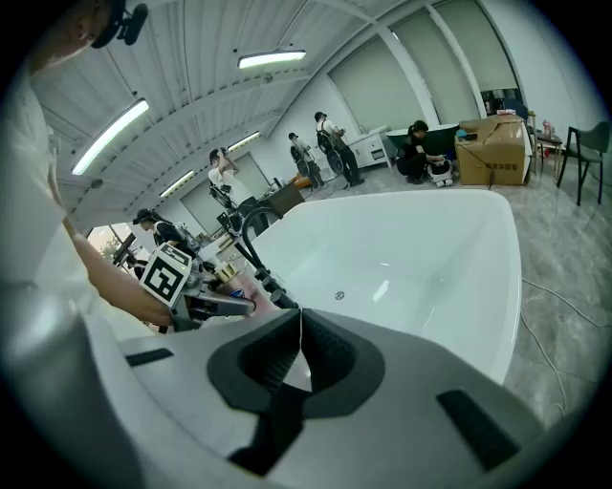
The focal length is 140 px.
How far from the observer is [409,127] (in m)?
1.406

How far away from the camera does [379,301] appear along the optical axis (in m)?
0.727

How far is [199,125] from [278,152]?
3.002 meters

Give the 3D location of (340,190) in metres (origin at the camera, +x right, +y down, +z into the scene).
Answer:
(0.740, -1.057, 2.865)

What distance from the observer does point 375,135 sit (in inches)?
87.77

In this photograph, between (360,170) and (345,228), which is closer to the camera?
(345,228)

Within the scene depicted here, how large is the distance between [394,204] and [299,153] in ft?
11.087

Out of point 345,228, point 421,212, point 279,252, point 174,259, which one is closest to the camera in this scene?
point 174,259

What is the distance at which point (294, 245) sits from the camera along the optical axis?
1330 millimetres

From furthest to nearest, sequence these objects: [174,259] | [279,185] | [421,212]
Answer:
[279,185] > [421,212] > [174,259]

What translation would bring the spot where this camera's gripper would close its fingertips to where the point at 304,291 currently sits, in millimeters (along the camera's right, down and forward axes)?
(3, 338, 982)

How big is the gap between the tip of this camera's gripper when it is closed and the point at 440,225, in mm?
714

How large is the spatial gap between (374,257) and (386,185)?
1.671m

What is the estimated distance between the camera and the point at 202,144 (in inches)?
117.54

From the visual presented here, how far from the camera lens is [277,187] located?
2.343 m

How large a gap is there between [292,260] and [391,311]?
0.908 m

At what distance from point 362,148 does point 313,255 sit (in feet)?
8.878

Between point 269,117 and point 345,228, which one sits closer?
point 345,228

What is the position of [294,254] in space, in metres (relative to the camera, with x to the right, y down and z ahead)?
(-0.103, 0.121, 1.332)

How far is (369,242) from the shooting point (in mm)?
884

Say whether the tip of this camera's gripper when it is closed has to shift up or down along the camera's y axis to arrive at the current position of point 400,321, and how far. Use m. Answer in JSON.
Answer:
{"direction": "down", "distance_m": 0.336}

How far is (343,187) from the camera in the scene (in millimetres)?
2939

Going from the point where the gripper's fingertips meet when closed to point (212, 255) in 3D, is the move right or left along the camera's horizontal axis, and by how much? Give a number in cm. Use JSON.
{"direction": "left", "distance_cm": 16.1}

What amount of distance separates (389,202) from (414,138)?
165.7 cm

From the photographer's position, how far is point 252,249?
59.5 centimetres

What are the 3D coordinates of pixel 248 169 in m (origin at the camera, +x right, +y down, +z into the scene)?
(-1.966, -2.488, 4.521)
